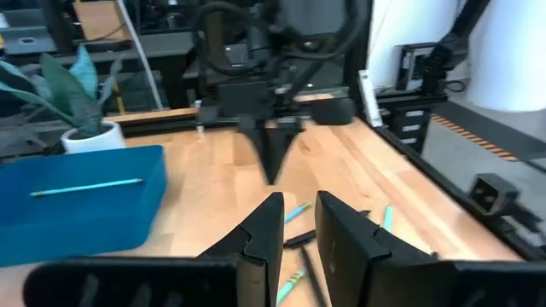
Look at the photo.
How much approach distance remains between the fingertips and the blue pencil at (300, 209)?
A. 13 cm
B. 27 cm

B

The blue tray at (88, 222): nearer than 70 cm to the end effector's fingertips?
A. No
B. Yes

B

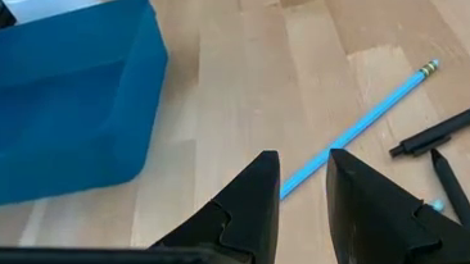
How much approach distance remains between the fingertips and the black pen at (435, 136)?
A. 30 cm
B. 9 cm
C. 55 cm
D. 16 cm

D

The blue tray at (13, 123): nearer than 100 cm to the end effector's fingertips?
A. Yes
B. No

A

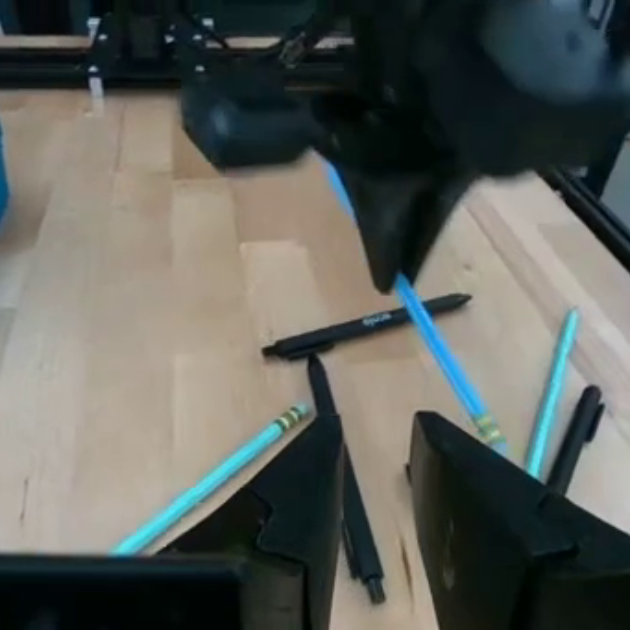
How much approach distance remains between the fingertips and the blue pencil at (156, 527)?
A. 25 cm
B. 12 cm

B

The black pen at (296, 348): nearer than 12 cm to the end effector's fingertips?
A. Yes
B. No

B

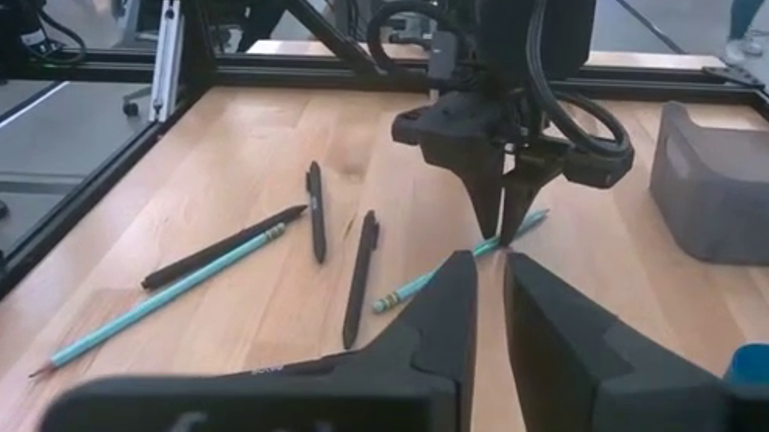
How much approach distance remains between the fingertips and the black pen at (370, 228)?
A. 29 cm
B. 14 cm

A

The teal pencil at (166, 297): nearer than 10 cm to the end effector's fingertips?
A. No
B. Yes

A

